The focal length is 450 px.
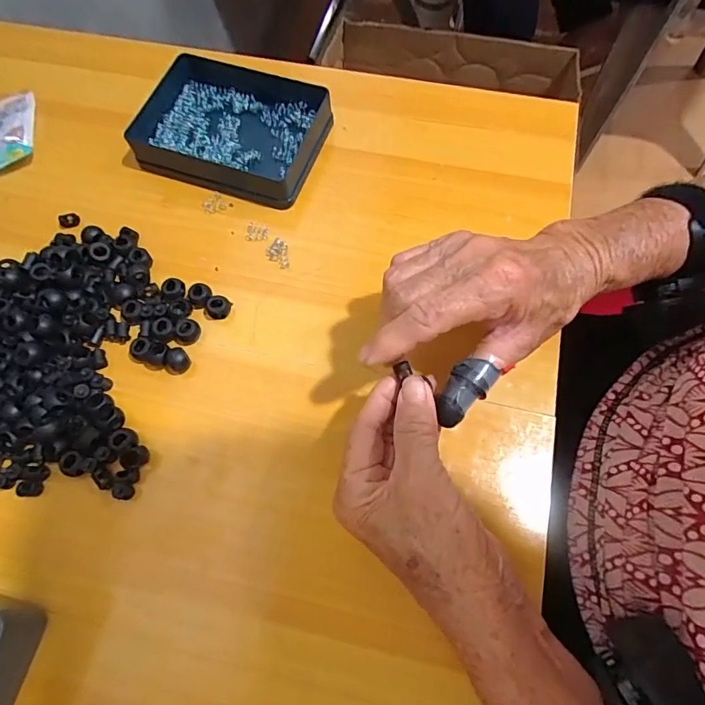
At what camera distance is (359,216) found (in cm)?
37.8

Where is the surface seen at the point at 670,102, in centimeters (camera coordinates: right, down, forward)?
(77.9, -61.4, 111.1)

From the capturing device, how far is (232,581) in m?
0.281

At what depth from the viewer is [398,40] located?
80.3cm

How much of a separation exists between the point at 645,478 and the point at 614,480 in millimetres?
19

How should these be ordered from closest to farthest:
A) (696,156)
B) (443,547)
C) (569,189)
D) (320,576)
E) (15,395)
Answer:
1. (443,547)
2. (320,576)
3. (15,395)
4. (569,189)
5. (696,156)

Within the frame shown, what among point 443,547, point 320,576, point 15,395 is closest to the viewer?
point 443,547

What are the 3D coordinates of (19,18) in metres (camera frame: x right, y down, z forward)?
(-0.401, -0.403, 0.545)

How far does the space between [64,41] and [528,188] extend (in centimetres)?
48.4

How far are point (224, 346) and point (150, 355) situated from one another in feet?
0.169

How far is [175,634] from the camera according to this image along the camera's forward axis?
0.274 m

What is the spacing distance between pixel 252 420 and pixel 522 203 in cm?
27.9

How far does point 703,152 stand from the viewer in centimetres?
109.2

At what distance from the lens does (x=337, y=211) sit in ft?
1.250

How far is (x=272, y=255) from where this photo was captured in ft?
1.193

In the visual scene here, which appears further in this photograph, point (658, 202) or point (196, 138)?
point (196, 138)

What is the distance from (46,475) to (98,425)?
0.157 feet

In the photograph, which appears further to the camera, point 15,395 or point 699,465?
point 15,395

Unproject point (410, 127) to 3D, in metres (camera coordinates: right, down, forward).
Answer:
(0.052, -0.204, 0.410)

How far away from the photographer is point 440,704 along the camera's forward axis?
0.255 meters

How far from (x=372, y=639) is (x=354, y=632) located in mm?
11

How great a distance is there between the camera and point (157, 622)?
0.909ft

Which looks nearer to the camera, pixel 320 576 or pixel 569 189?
pixel 320 576
